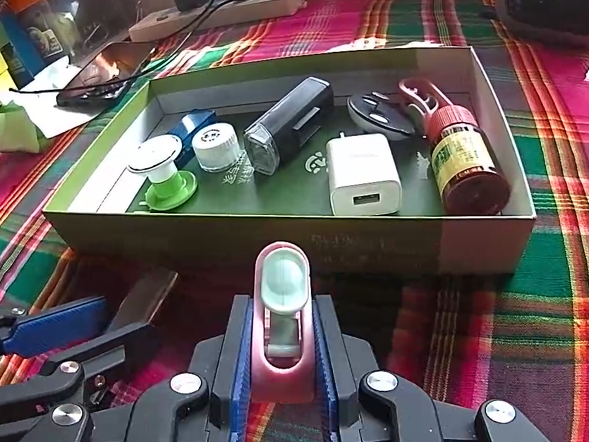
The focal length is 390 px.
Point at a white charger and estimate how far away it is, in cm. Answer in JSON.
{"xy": [364, 175], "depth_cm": 17.3}
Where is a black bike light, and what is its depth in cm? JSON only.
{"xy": [290, 124], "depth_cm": 21.4}
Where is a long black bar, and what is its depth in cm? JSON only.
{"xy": [145, 301], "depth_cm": 16.8}
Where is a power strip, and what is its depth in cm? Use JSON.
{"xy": [222, 16], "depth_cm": 46.0}
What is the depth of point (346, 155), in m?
0.187
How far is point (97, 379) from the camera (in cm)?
12.0
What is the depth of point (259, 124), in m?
0.212
